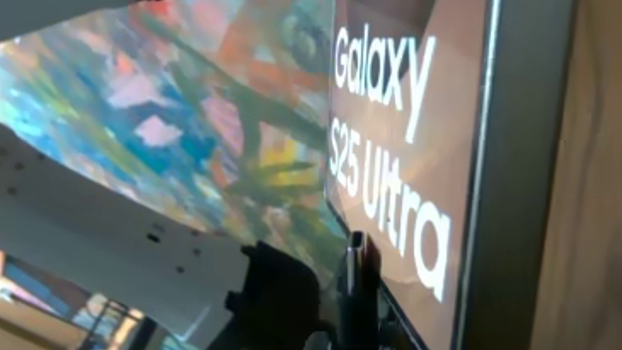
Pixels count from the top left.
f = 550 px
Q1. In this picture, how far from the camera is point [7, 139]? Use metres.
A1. about 0.352 metres

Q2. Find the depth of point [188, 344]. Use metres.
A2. about 0.371 metres

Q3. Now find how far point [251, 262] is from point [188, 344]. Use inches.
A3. about 2.7 inches

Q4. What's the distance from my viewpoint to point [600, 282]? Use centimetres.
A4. about 33.0 centimetres

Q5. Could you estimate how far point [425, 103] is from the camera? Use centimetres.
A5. about 6.7 centimetres

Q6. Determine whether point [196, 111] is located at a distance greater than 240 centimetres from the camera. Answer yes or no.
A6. no

